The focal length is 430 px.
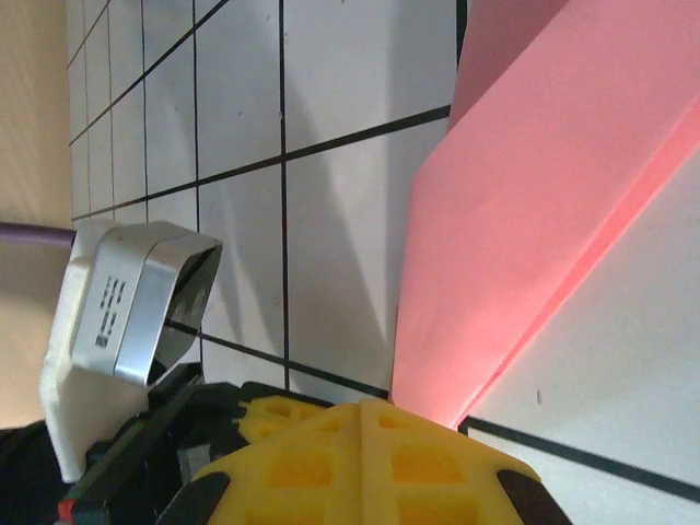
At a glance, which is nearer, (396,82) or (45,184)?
(396,82)

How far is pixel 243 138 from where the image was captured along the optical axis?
237 mm

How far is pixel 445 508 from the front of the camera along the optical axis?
0.189 ft

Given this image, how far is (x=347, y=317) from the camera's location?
7.06 inches

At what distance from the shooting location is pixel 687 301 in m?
0.10

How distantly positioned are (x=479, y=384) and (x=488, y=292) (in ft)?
0.10

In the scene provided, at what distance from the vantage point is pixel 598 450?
0.11 m

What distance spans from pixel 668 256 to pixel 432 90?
0.283 feet

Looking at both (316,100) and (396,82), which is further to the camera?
(316,100)

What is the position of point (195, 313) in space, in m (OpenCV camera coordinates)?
(-0.056, 0.017, 0.157)

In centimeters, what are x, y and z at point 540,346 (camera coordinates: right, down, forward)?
(5.4, 2.2, 12.0)

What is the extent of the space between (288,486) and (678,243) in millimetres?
98

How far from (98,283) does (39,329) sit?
63.3cm

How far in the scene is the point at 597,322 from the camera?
109mm

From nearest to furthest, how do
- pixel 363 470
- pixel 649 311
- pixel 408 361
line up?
pixel 363 470, pixel 649 311, pixel 408 361

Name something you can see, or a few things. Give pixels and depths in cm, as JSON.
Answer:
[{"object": "paper", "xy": [547, 219], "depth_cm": 11.4}]

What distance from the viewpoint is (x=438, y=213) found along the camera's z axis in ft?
0.45

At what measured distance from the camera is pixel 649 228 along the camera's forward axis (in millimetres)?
101
